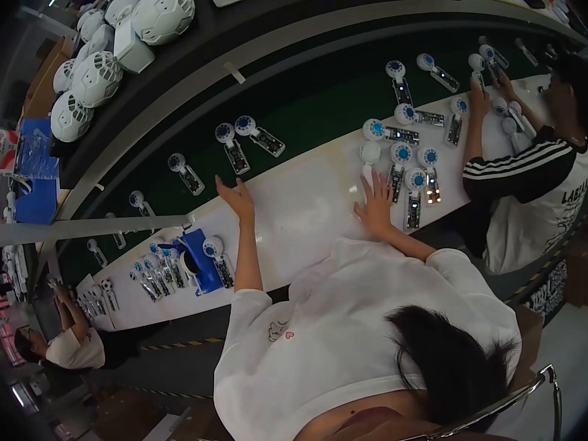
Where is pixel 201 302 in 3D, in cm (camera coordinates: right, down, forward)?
(-32.5, 28.7, 70.9)

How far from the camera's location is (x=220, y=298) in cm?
71.0

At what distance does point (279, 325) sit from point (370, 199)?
375 millimetres

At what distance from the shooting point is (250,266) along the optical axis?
50.6cm

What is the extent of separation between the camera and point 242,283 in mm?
473

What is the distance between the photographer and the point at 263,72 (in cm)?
61.8

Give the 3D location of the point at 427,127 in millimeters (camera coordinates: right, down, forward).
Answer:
(386, -270, 534)

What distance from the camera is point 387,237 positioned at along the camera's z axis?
0.52 metres

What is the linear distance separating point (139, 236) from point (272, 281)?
0.58 m

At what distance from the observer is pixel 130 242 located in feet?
2.52

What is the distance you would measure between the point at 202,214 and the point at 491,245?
0.98 meters

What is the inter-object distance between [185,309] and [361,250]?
0.66 metres

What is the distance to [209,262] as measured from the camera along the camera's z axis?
2.129ft

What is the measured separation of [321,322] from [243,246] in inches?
12.42

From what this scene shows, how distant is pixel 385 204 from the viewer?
1.775 feet

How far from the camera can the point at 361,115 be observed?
1.925 ft

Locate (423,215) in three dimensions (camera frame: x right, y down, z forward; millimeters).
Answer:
(362, -13, 557)

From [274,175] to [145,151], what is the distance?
1.795 feet
